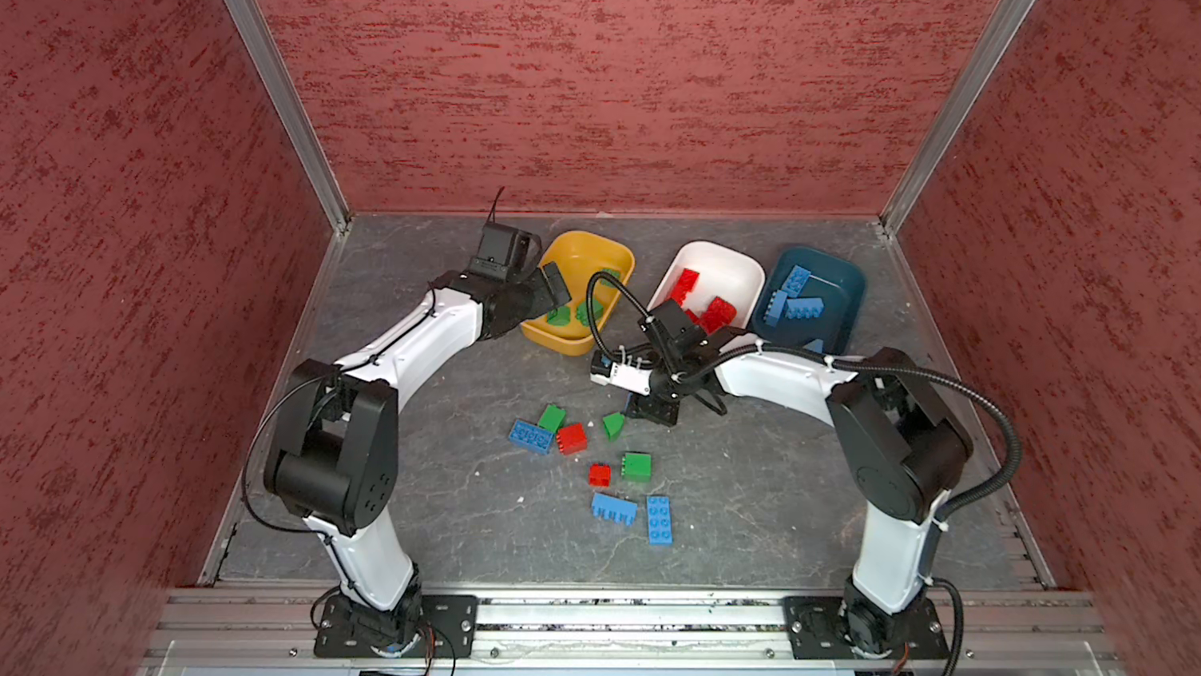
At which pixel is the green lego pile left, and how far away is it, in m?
(551, 416), 0.922 m
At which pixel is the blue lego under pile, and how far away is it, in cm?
(537, 440), 91.0 cm
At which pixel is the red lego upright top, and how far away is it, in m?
(718, 314), 1.050 m
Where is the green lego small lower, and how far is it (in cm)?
(613, 425), 91.6 cm
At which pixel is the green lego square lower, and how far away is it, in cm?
(636, 467), 87.7 cm
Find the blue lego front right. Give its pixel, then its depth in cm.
(797, 308), 105.1 cm
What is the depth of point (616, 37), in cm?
94.6
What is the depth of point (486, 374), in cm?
100.7
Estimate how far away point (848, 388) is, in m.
0.535
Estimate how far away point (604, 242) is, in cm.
111.1
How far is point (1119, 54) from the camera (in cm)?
73.4
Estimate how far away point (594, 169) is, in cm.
117.2
